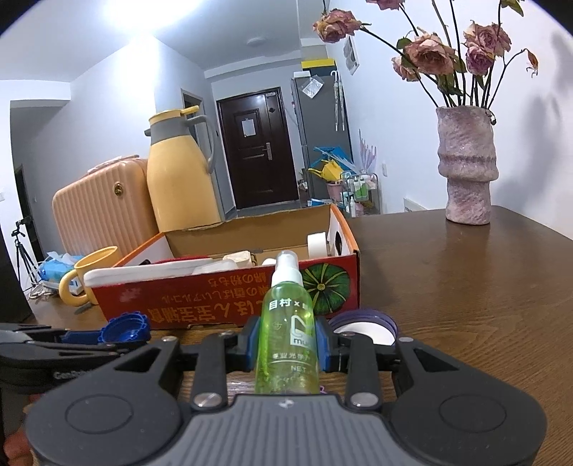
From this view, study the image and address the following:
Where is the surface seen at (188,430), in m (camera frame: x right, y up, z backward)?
(-0.020, -0.035, -0.044)

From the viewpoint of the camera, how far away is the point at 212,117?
3990mm

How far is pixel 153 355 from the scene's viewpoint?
0.254 feet

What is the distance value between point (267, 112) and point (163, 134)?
4.379m

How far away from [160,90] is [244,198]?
8.708 feet

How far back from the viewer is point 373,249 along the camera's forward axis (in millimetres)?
418

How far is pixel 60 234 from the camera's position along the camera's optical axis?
1.669ft

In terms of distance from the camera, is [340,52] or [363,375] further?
[340,52]

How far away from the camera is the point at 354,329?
243 millimetres

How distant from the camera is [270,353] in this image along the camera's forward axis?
114mm

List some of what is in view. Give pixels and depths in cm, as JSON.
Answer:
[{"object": "green spray bottle", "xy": [287, 329], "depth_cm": 12.2}]

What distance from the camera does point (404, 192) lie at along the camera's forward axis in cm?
141.1

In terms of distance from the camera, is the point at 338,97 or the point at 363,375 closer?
the point at 363,375

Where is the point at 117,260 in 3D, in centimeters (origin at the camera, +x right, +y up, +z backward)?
(-30.6, -0.3, -41.0)

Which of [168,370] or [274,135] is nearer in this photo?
[168,370]

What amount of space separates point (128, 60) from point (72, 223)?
292.5 cm

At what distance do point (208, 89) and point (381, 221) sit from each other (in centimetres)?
470.9

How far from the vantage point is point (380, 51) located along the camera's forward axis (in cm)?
114.8
